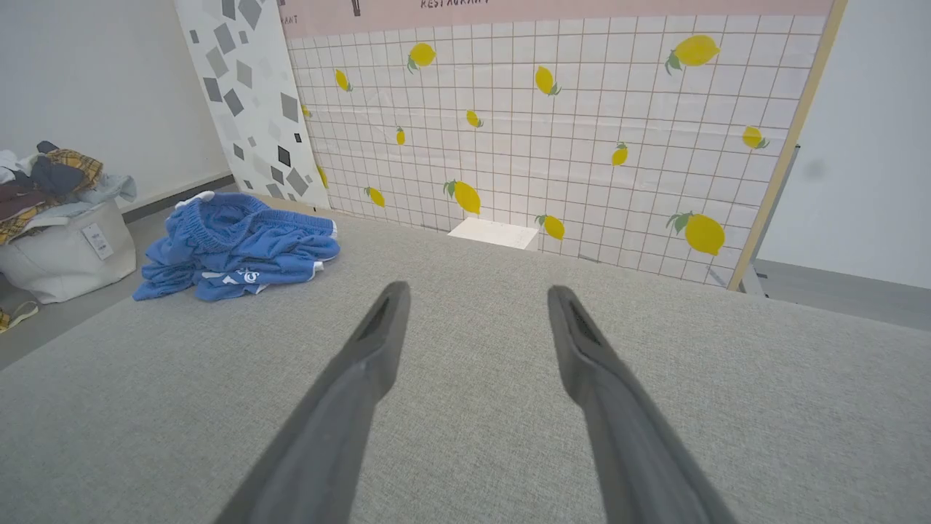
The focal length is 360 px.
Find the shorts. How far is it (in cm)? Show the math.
Location: (233, 250)
Opposite edges: (150, 246), (340, 246)
Apparent span = 340 − 150 = 190 px
Real span ≈ 20.2 cm
Distance from the camera = focal length × real span ÷ apparent span = 360 × 20.2 ÷ 190 = 38.3 cm
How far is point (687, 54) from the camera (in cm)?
64.4
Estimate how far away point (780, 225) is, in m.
0.853
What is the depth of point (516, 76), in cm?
80.2
